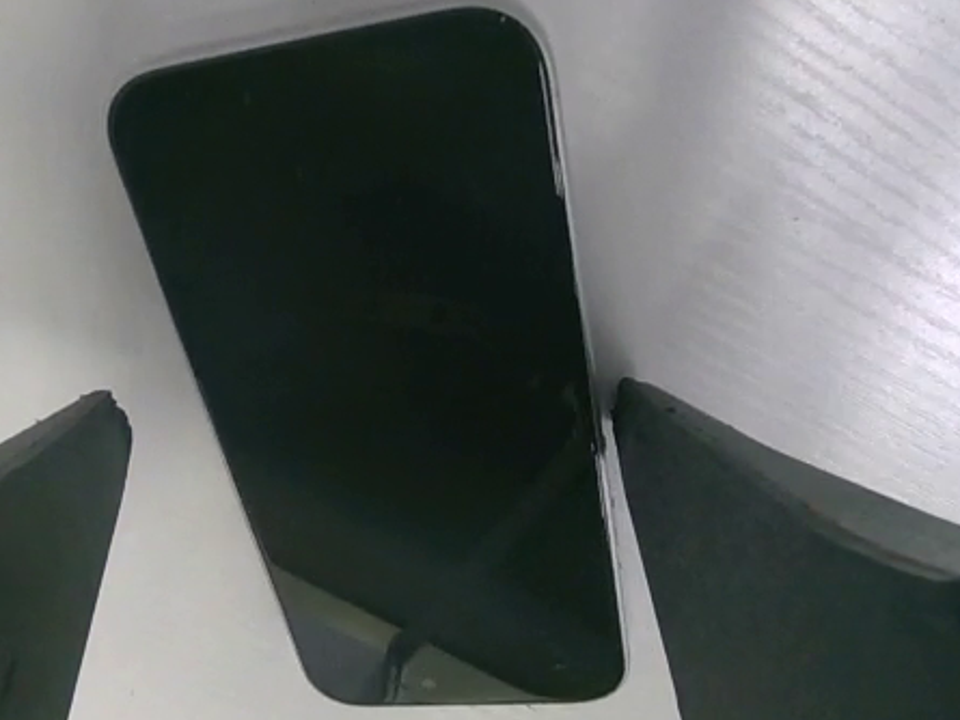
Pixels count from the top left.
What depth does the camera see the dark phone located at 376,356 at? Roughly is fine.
15 cm, roughly.

